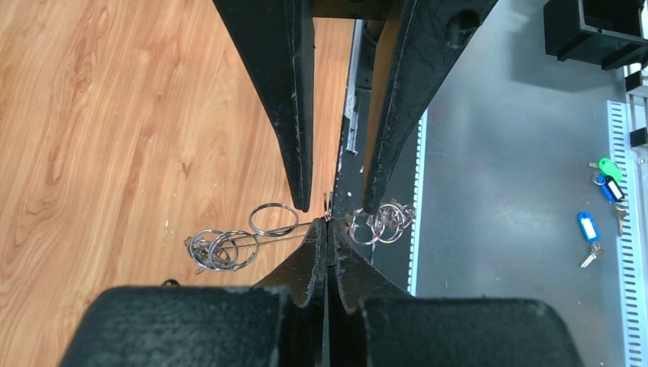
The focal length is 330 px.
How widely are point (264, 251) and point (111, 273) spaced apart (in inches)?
7.40

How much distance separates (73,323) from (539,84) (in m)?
0.77

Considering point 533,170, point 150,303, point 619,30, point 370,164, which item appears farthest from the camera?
point 619,30

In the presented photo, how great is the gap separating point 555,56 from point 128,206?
729 millimetres

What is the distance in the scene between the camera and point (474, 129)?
527 millimetres

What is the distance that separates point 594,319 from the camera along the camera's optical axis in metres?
0.49

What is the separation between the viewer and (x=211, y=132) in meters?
0.46

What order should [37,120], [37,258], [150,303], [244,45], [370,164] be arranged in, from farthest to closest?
[37,120] > [37,258] > [370,164] > [244,45] > [150,303]

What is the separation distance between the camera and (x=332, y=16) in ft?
0.42

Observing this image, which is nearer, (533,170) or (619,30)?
(533,170)

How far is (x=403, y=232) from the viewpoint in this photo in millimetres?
472

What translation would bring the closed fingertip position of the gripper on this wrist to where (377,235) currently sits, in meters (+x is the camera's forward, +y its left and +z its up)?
(0.311, -0.067, -0.051)

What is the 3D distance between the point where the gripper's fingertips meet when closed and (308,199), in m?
0.03

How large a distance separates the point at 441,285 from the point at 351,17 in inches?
16.61

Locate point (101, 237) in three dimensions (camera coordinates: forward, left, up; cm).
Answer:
(41.1, 28.7, -6.4)

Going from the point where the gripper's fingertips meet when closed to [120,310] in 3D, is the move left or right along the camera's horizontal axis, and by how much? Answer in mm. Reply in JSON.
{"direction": "left", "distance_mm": 19}

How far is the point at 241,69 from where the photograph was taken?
1.595 feet

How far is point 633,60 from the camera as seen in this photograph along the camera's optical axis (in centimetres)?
56.7

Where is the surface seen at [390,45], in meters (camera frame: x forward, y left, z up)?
(0.095, -0.017, 0.041)

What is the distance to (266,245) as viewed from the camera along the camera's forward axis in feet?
1.45

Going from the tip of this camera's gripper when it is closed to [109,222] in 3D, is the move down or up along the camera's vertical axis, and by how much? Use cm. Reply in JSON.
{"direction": "down", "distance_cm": 2.8}

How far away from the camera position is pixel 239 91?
1.572ft

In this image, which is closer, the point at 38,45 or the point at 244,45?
the point at 244,45

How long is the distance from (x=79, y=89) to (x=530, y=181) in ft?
2.22

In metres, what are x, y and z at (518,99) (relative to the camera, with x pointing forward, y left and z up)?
(0.553, -0.318, 0.148)

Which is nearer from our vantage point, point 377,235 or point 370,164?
point 370,164

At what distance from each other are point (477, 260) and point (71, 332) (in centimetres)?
53.3
